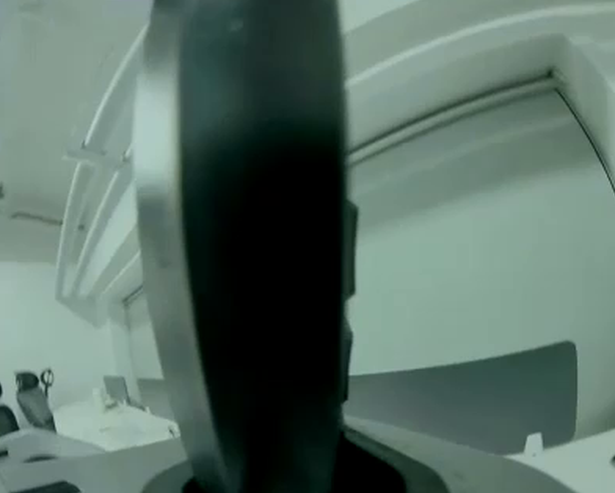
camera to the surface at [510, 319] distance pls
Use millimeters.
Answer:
630
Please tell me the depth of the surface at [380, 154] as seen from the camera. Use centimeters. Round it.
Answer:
99
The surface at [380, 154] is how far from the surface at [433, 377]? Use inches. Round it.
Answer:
34
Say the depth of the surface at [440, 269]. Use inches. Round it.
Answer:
31
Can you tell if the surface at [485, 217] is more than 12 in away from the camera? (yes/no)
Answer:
yes
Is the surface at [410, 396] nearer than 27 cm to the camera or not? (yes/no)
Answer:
no
